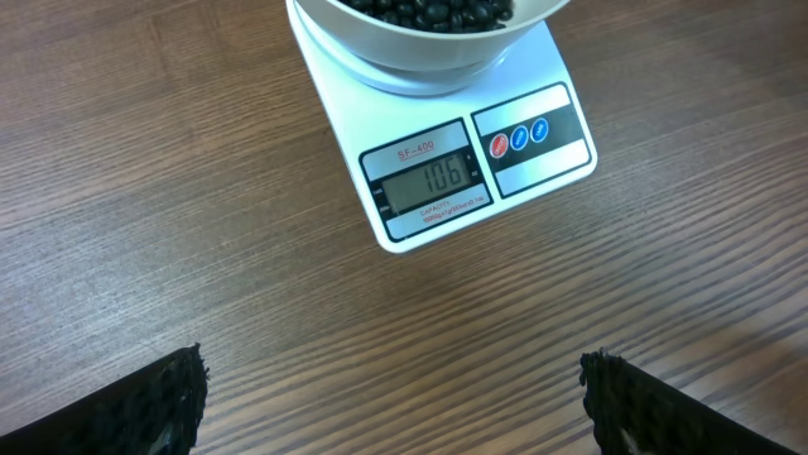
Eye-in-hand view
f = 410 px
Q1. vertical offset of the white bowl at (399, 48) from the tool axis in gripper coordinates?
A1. The gripper should go 6.4 cm up.

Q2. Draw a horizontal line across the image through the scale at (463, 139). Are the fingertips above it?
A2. No.

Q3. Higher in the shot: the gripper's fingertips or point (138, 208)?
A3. In the shot, point (138, 208) appears higher than the gripper's fingertips.

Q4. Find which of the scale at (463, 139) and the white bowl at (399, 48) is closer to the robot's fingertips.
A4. Pretty sure it's the white bowl.

